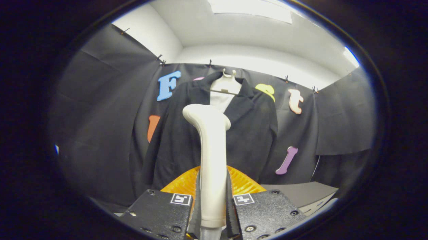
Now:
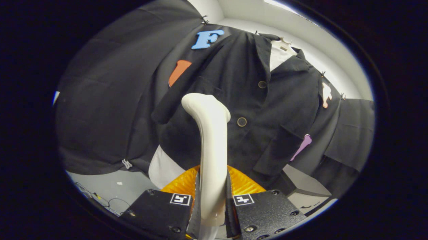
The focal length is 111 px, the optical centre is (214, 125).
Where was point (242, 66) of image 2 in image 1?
[185, 137]
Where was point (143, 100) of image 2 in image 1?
[132, 156]
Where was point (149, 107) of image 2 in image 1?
[140, 161]
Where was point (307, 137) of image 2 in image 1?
[291, 149]
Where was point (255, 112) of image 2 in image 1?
hidden
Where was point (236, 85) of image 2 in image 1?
[186, 157]
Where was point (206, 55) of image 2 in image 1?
[158, 130]
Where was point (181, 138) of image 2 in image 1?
hidden
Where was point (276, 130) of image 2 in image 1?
hidden
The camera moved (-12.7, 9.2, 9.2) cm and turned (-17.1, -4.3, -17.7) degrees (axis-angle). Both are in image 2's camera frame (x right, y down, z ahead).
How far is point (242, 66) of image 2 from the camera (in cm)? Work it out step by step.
Same point in image 1: (185, 137)
Lens distortion: too large to triangulate
Estimated depth ~ 24.0 cm
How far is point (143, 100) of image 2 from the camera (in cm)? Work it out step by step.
Same point in image 1: (132, 156)
Lens distortion: too large to triangulate
Estimated depth ~ 75.6 cm
